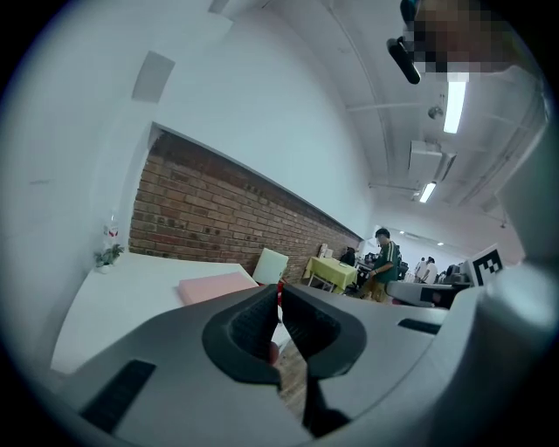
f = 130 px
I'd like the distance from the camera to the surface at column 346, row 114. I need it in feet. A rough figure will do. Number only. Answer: 5
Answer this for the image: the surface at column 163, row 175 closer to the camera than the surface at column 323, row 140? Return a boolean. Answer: True
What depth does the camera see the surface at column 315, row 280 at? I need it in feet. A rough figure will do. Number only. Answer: 7
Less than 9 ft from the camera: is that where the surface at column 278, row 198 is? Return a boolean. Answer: True
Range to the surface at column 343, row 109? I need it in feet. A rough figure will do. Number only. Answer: 5
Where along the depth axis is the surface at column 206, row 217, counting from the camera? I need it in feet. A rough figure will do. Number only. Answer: 3
